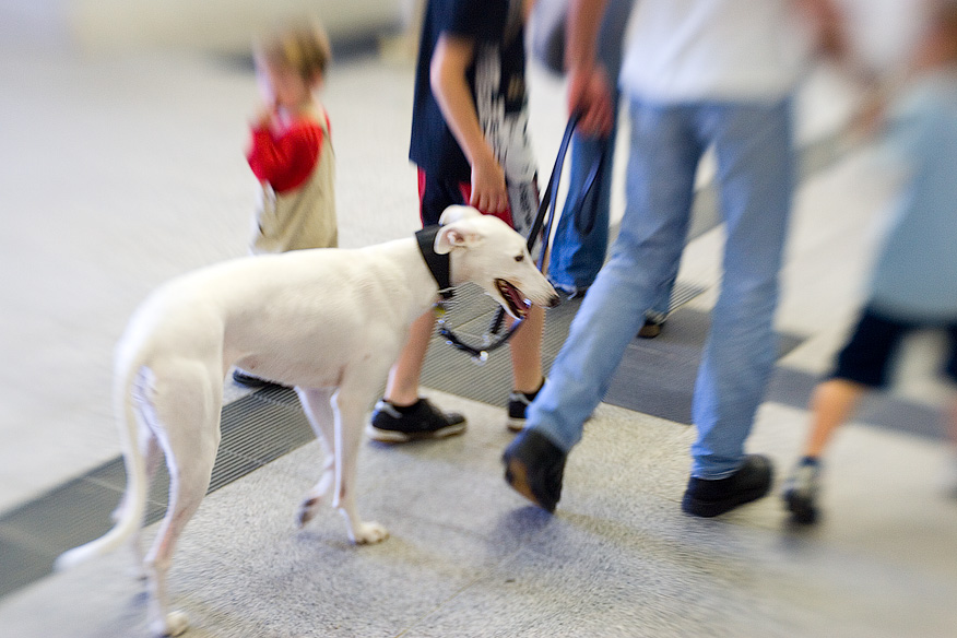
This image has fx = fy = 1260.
<question>In three-dimensional space, how far apart are the black sneaker at x=412, y=423 and the blue jeans at x=659, y=255, in m? Use a full sentence.</question>
<answer>The straight-line distance between the black sneaker at x=412, y=423 and the blue jeans at x=659, y=255 is 0.83 m.</answer>
<question>For my lab report, what is the width of the blue jeans at x=659, y=255, in m? Use a full sentence.</question>
<answer>The blue jeans at x=659, y=255 is roughly 0.35 m across.</answer>
<question>Let me know whether the black sneaker at x=412, y=423 exceeds 0.04 m in width. Reply YES or NO.</question>
<answer>YES</answer>
<question>How far does the blue jeans at x=659, y=255 lie from the point of view of this shot, in m? Use a full sentence.</question>
<answer>The estimated depth of the blue jeans at x=659, y=255 from the camera is 2.59 m.</answer>
